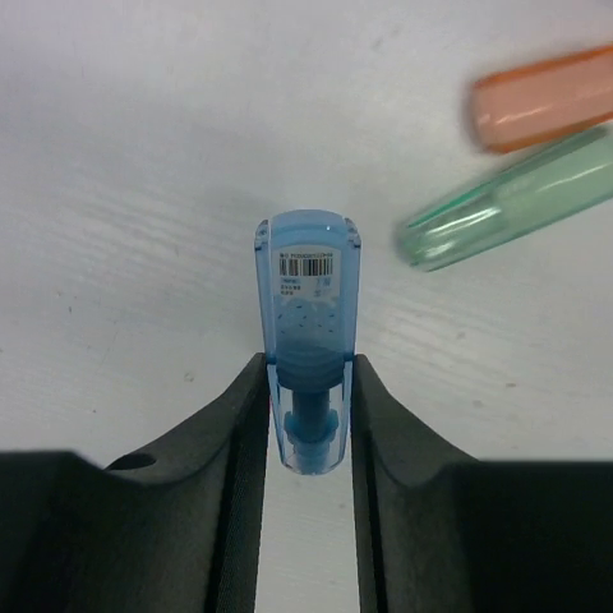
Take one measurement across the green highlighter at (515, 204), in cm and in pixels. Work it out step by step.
Real size ≈ 2.6 cm
Edge pixels: (501, 172), (528, 233)
Size in pixels = √((528 − 501)² + (233 − 172)²) = 67 px
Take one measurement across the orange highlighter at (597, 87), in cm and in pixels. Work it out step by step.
Real size ≈ 2.7 cm
Edge pixels: (588, 50), (607, 121)
Size in pixels = √((607 − 588)² + (121 − 50)²) = 73 px
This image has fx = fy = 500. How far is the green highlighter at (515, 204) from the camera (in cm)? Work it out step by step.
Depth = focal length × real size / size in pixels = 500 × 2.6 / 67 = 19.4 cm
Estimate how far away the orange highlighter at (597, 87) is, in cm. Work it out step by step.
Depth = focal length × real size / size in pixels = 500 × 2.7 / 73 = 18.5 cm
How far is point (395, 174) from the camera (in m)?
0.197
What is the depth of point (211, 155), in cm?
19.0
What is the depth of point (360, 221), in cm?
20.1
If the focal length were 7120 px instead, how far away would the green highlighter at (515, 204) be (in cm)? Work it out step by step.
Depth = focal length × real size / size in pixels = 7120 × 2.6 / 67 = 276.3 cm
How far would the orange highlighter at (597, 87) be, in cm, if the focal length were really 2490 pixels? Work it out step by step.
Depth = focal length × real size / size in pixels = 2490 × 2.7 / 73 = 92.1 cm
